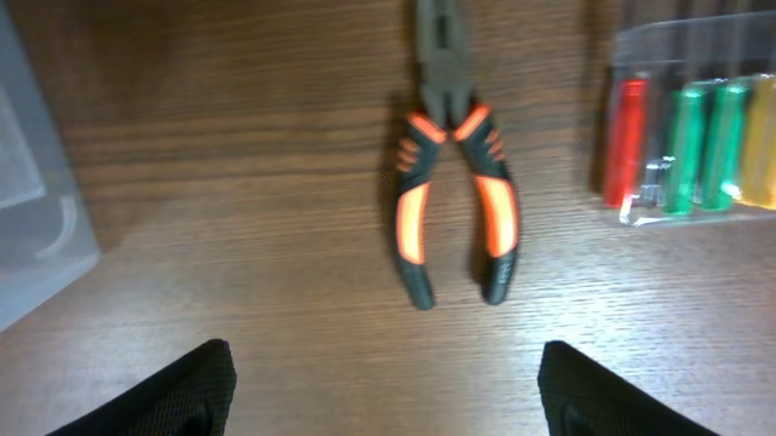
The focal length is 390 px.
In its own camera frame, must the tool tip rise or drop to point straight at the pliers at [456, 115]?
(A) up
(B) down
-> (A)
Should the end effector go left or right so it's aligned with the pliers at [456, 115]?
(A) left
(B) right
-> (B)
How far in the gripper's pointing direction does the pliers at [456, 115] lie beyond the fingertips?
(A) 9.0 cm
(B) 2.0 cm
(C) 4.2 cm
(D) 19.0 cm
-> (A)
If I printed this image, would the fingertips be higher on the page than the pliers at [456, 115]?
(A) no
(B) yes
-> (A)
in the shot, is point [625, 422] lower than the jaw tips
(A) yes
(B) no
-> (A)
